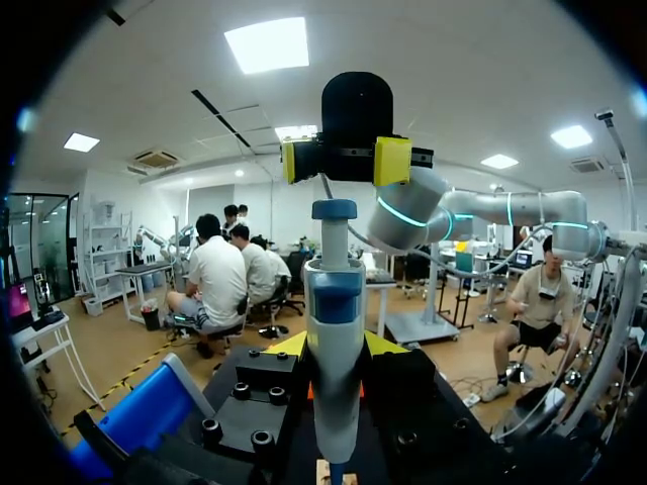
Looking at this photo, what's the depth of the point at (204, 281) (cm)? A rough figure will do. It's about 132 cm away.
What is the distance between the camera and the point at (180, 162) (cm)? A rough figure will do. That's 312 cm.
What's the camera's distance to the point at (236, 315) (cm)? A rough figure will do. Its depth is about 139 cm.
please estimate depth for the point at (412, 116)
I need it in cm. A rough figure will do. It's about 217 cm away.
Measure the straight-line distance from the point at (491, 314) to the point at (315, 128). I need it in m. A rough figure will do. Approximately 3.70 m.
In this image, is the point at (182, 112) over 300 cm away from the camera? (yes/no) No
